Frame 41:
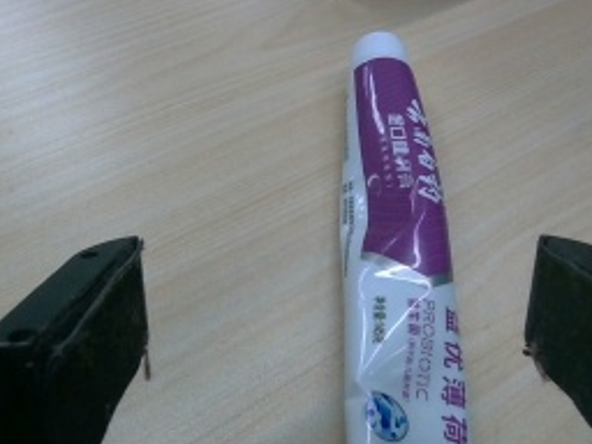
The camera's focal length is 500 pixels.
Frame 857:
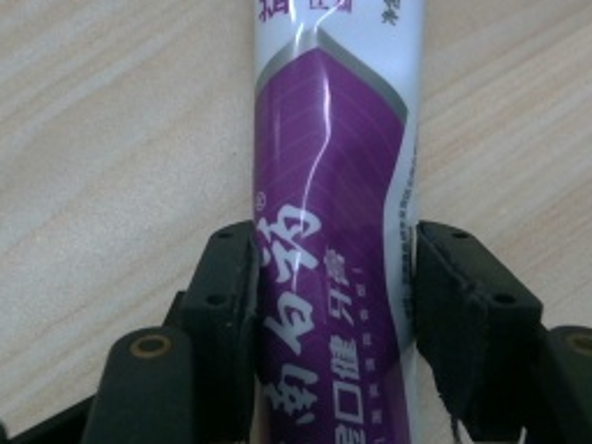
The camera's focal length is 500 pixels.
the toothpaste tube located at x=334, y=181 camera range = 83 mm.
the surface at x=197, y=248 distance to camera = 111 mm.
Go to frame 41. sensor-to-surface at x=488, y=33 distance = 286 mm.
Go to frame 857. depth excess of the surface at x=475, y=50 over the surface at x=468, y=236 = 34 mm.
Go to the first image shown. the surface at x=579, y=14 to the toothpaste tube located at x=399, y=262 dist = 245 mm.
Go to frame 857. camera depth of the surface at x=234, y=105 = 115 mm.
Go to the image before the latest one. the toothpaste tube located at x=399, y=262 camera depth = 154 mm.
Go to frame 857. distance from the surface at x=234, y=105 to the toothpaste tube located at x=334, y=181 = 43 mm.
